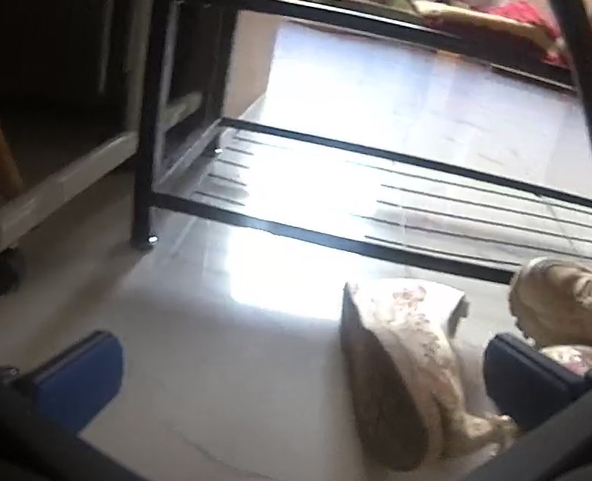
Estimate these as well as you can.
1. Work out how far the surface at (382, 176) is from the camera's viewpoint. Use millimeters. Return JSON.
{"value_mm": 854}
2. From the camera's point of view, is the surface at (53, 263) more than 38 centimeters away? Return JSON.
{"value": true}
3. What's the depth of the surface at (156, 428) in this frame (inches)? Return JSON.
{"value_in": 13.8}
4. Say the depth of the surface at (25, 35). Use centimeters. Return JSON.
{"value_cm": 62.3}
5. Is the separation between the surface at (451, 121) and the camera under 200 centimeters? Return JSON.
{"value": true}
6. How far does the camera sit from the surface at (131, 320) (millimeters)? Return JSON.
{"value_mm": 444}
